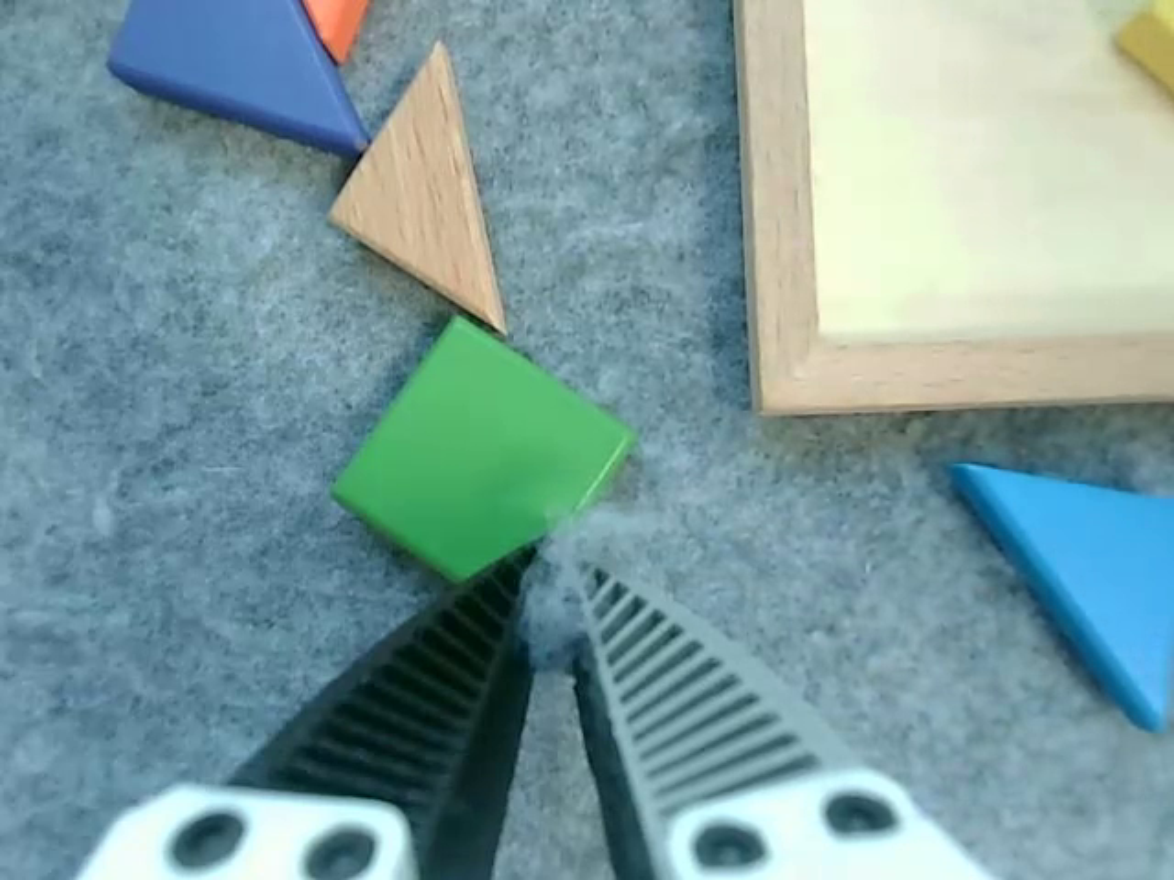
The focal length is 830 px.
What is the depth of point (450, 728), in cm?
9.0
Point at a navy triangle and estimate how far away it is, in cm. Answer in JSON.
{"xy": [237, 63], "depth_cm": 13.7}
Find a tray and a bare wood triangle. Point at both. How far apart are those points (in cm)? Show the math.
Tray: pixel (780, 204), depth: about 13.0 cm
Bare wood triangle: pixel (428, 191), depth: about 13.4 cm
Gap in the image plane: about 5.6 cm
Depth gap = 13.4 - 13.0 = 0.4 cm
Straight-line distance = sqrt(gap in the image plane^2 + depth gap^2) = sqrt(5.6^2 + 0.4^2) = 5.6 cm
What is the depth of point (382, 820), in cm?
7.3
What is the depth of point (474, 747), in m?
0.089
